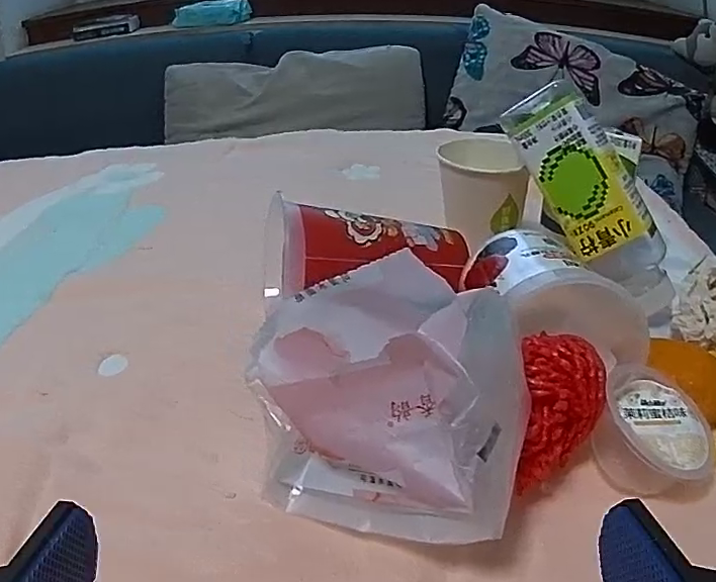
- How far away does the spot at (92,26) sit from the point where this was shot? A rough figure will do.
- approximately 1.51m
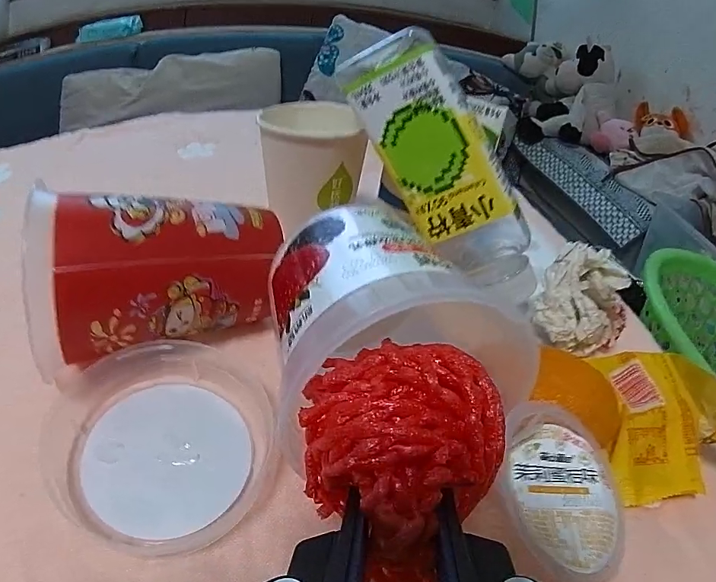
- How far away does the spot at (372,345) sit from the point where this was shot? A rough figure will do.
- approximately 0.13m
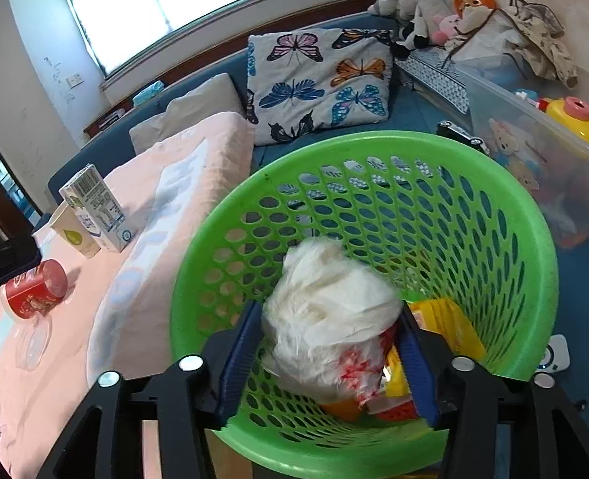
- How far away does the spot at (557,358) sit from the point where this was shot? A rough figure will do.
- approximately 0.27m
